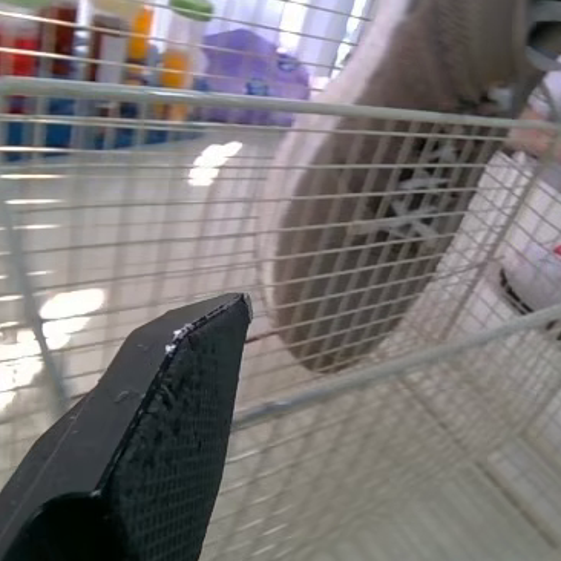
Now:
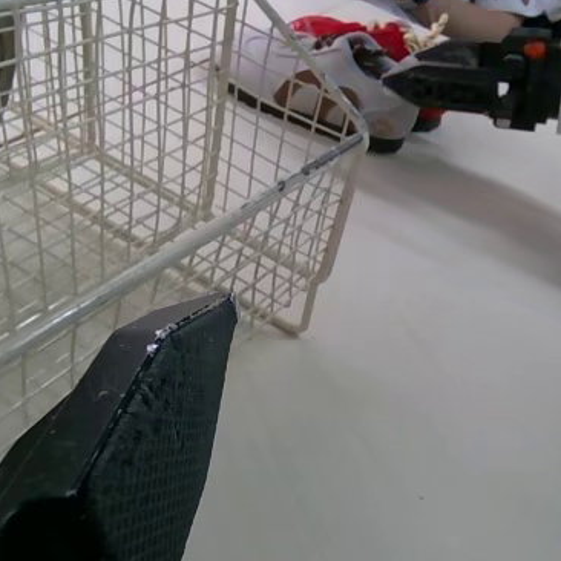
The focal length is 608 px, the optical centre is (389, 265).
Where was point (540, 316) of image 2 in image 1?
out of view
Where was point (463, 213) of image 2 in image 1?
out of view
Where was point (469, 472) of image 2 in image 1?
out of view
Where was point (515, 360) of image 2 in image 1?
out of view
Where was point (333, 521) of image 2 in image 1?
out of view
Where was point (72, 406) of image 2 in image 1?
on the gripper
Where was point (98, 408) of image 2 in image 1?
on the gripper
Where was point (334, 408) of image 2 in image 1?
out of view
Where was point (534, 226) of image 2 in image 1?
out of view
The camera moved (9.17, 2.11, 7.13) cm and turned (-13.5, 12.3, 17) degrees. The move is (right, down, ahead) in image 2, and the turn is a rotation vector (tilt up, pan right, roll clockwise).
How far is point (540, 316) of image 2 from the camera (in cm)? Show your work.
Match in image 1: out of view, so can't triangulate
Depth by eye ≈ 35.4 cm
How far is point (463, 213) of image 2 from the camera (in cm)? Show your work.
Match in image 1: out of view, so can't triangulate
Depth by eye ≈ 41.5 cm
